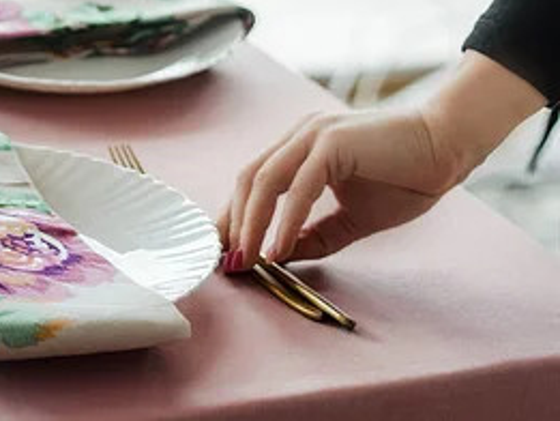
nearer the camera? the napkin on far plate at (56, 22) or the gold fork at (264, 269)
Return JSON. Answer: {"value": "gold fork"}
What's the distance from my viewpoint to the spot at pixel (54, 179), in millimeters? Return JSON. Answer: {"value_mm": 1542}
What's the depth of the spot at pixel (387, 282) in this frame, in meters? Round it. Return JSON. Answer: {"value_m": 1.48}
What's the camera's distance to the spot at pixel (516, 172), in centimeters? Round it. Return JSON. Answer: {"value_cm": 253}
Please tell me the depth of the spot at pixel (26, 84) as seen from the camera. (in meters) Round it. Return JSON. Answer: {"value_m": 1.67}
